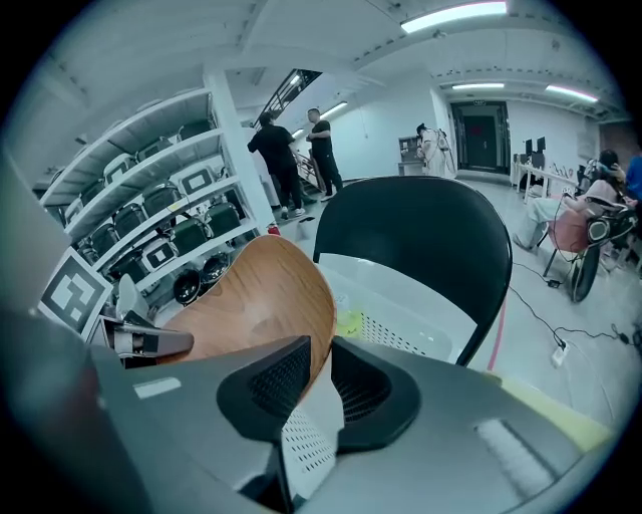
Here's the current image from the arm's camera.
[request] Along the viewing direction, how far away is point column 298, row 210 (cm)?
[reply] 227.1cm
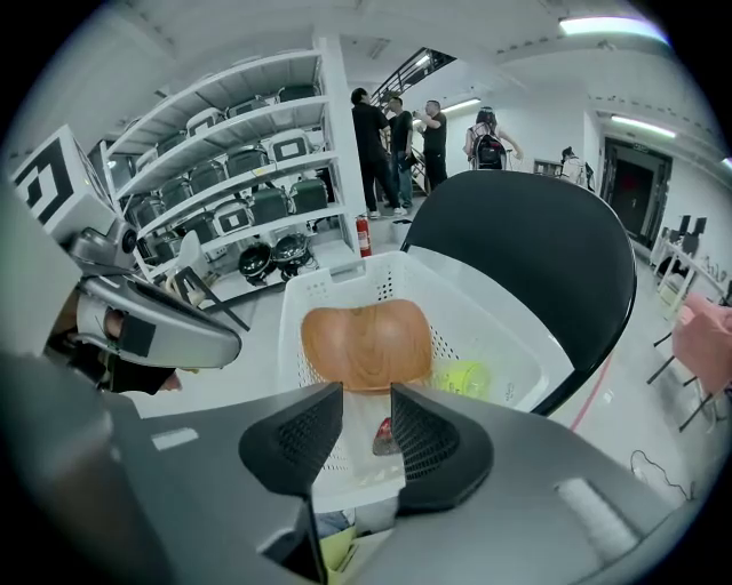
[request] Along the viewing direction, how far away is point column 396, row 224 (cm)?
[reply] 195.1cm
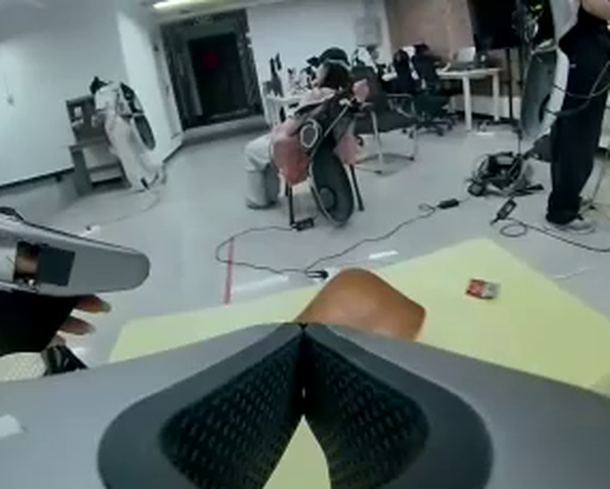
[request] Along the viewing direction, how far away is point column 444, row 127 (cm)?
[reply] 382.0cm
